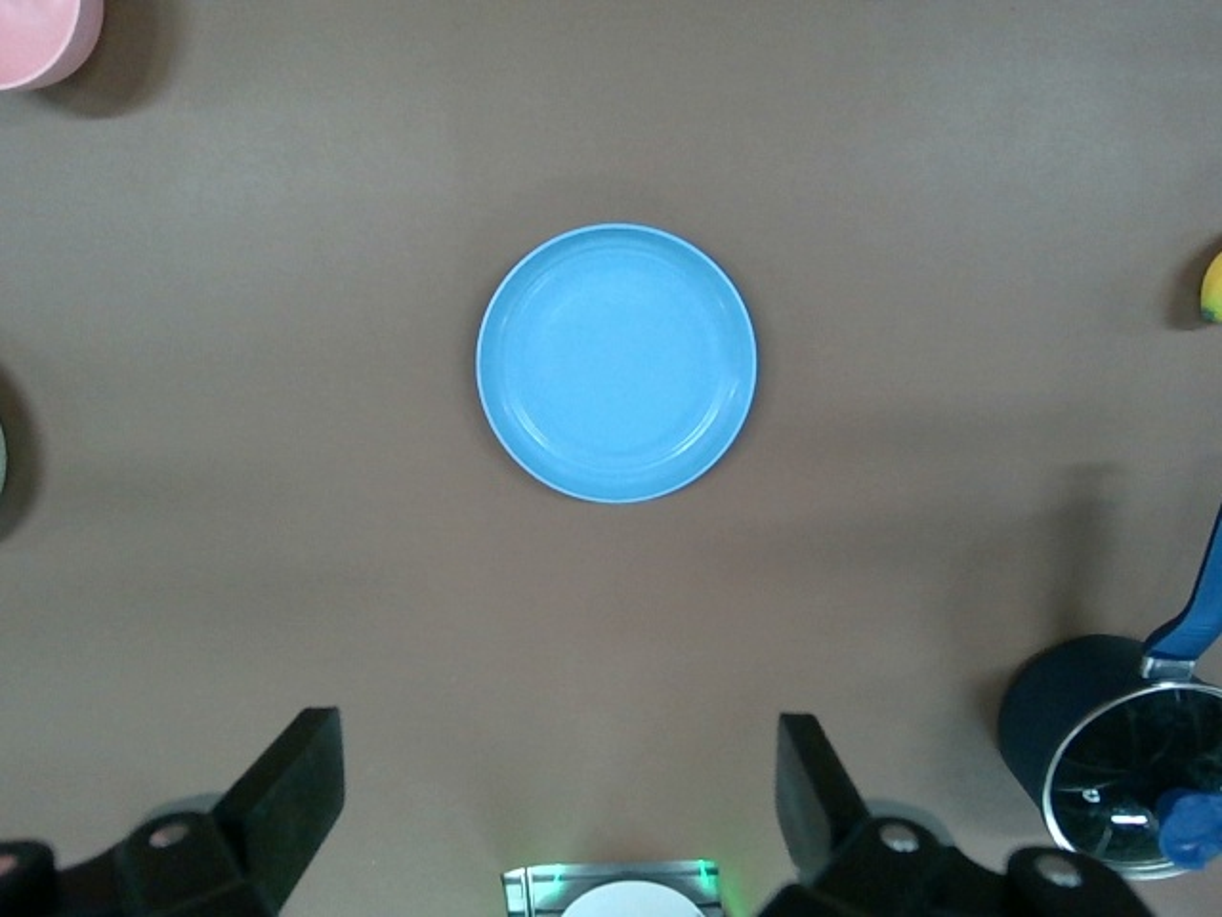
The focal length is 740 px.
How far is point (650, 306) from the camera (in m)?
0.530
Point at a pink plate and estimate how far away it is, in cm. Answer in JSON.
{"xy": [48, 37], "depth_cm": 48.7}
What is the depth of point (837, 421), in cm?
55.5
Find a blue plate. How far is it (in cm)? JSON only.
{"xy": [617, 339], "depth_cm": 53.6}
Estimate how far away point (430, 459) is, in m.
0.564
